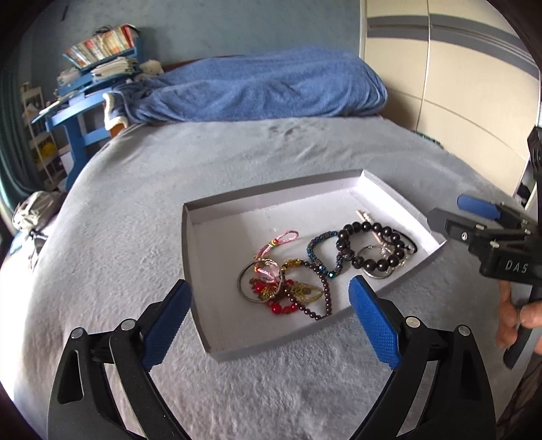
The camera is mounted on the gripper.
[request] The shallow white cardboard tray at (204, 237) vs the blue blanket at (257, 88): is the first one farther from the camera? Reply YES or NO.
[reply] NO
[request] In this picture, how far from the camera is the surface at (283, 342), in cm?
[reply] About 14 cm from the camera.
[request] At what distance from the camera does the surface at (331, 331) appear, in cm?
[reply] The camera is 16 cm from the surface at (331, 331).
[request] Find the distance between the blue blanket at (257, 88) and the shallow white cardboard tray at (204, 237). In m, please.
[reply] That's roughly 0.80 m.
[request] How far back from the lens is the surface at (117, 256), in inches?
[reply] About 9 in.
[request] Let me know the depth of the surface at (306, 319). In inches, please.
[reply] 7 in or so.
